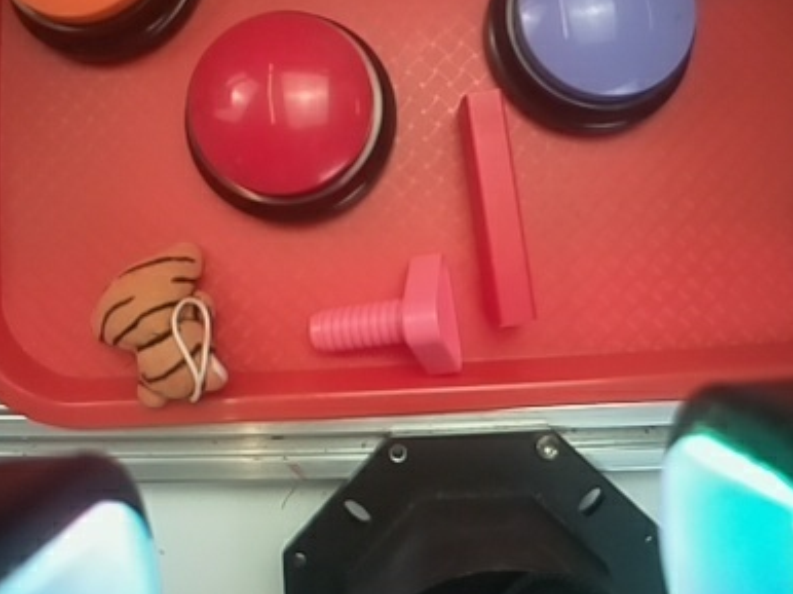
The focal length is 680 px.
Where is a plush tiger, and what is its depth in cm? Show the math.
Location: (161, 321)
Opposite edges: (142, 261), (172, 402)
Apparent size = √((172 - 142)² + (402 - 261)²) = 144 px
True size ≈ 5.6 cm
Distance = focal length · true size / apparent size = 680 · 5.6 / 144 = 26.4 cm
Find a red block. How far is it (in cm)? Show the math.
Location: (496, 204)
Opposite edges: (479, 91), (515, 328)
Apparent size = √((515 - 479)² + (328 - 91)²) = 240 px
True size ≈ 9.4 cm
Distance = focal length · true size / apparent size = 680 · 9.4 / 240 = 26.6 cm
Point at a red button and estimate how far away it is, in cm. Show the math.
Location: (286, 107)
Opposite edges: (185, 114), (391, 114)
Apparent size = 391 - 185 = 206 px
True size ≈ 8.1 cm
Distance = focal length · true size / apparent size = 680 · 8.1 / 206 = 26.7 cm
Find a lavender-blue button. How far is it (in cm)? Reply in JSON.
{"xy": [596, 11], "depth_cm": 26.4}
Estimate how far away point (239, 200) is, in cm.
27.8
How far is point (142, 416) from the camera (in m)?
0.276
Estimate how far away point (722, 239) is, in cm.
29.3
